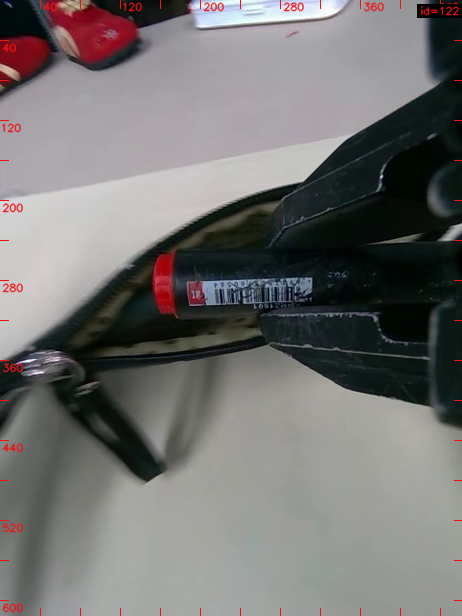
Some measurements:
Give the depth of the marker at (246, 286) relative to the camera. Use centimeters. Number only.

9.1

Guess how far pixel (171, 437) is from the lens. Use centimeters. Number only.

18.3

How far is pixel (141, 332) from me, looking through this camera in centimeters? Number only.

13.9

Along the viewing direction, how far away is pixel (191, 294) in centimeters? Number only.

9.4

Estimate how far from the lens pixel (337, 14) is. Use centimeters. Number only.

43.2

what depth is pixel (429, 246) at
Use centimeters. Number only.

9.0

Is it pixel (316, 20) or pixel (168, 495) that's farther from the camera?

pixel (316, 20)

